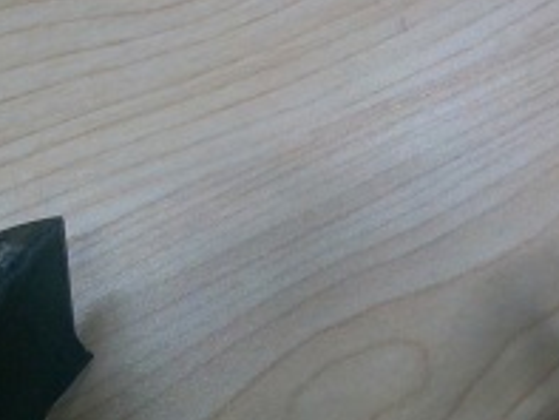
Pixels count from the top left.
In this picture, how far from the camera is the surface at (316,69)? Tell me briefly. 12.7 cm or so.
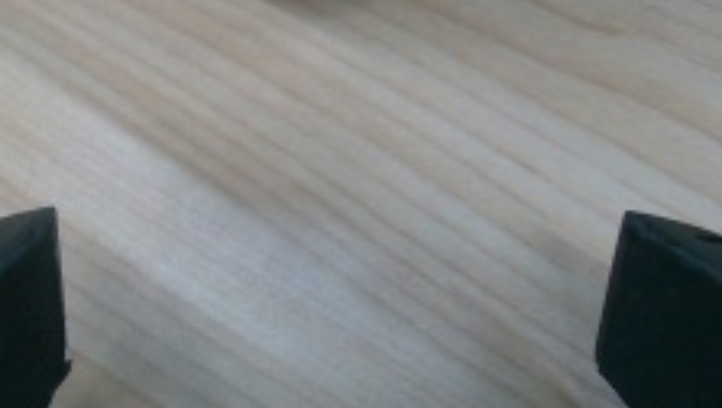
In this picture, how far from the camera is the surface at (286,247)? Tell me briefly. 11.9 cm or so.
